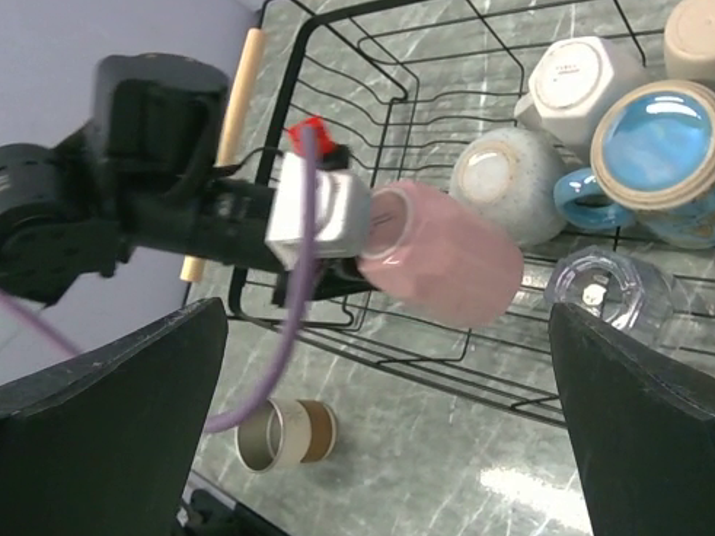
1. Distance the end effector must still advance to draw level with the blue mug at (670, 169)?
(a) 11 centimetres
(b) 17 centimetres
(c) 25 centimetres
b
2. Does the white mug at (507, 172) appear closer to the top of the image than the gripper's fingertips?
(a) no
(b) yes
b
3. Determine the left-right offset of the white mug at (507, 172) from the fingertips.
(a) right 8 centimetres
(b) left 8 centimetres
a
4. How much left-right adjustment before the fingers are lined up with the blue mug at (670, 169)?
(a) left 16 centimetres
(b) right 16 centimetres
b
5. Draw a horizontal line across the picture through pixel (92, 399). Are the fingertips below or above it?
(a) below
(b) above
b
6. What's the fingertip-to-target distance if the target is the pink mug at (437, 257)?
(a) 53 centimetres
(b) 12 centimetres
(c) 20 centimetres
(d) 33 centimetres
c
